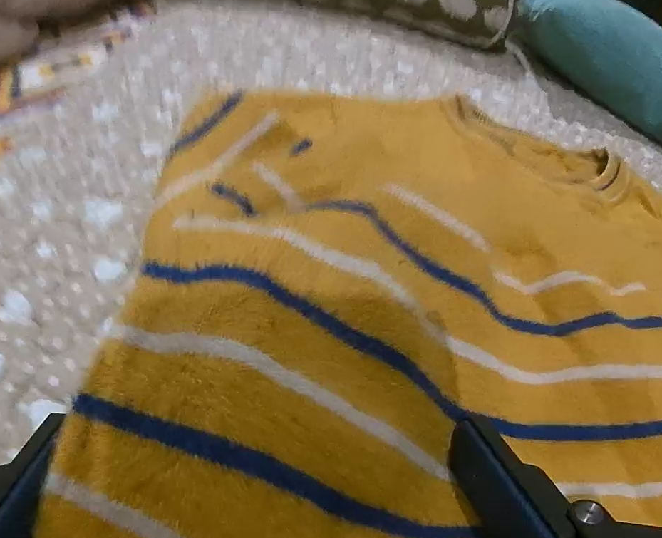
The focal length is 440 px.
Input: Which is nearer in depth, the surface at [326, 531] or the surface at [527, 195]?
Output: the surface at [326, 531]
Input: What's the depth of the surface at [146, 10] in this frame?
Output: 0.410m
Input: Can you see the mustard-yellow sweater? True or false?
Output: true
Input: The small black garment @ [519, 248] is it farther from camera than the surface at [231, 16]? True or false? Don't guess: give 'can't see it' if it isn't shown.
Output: can't see it
